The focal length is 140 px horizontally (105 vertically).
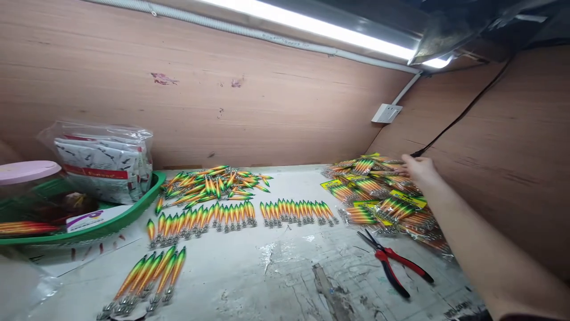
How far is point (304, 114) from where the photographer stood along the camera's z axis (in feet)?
1.615

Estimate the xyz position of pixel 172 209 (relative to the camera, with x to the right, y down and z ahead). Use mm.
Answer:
(-326, 193, 423)

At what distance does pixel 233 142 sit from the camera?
19.60 inches

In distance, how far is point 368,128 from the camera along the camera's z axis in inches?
24.57

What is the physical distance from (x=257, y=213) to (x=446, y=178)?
67.3cm

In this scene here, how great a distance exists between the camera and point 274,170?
645 mm

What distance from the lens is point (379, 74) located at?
0.452 metres

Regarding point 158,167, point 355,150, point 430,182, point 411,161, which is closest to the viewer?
point 430,182

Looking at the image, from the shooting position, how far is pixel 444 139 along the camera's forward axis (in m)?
0.458

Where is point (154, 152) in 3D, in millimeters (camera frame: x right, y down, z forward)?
(-414, -37, 461)

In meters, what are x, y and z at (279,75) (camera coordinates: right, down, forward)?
(-0.002, -0.316, 0.391)

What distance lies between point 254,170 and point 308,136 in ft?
0.980

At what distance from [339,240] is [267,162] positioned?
1.350 ft

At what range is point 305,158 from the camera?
0.654 meters

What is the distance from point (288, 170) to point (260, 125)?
1.103ft

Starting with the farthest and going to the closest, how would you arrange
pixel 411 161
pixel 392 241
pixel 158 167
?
pixel 158 167 > pixel 392 241 > pixel 411 161

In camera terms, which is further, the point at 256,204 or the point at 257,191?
the point at 257,191

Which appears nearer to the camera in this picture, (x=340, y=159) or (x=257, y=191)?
(x=257, y=191)

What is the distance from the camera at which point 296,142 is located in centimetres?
57.2

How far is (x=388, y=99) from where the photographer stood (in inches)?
21.08

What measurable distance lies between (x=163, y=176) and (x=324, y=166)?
688 mm

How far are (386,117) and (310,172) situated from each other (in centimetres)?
43.9

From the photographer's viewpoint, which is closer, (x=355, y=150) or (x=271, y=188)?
(x=271, y=188)
